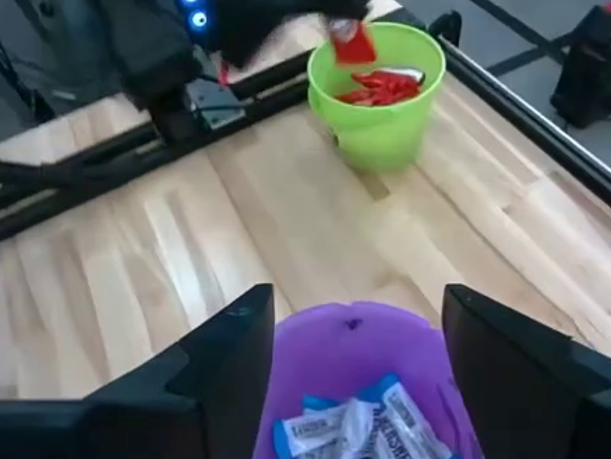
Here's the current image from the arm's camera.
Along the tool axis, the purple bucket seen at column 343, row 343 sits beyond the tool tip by 20.4 centimetres.
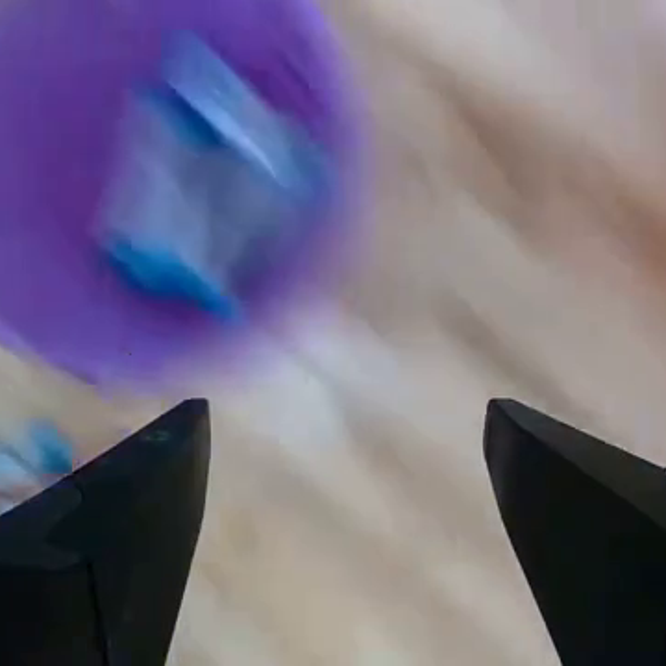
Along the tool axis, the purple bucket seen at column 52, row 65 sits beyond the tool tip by 20.5 centimetres.
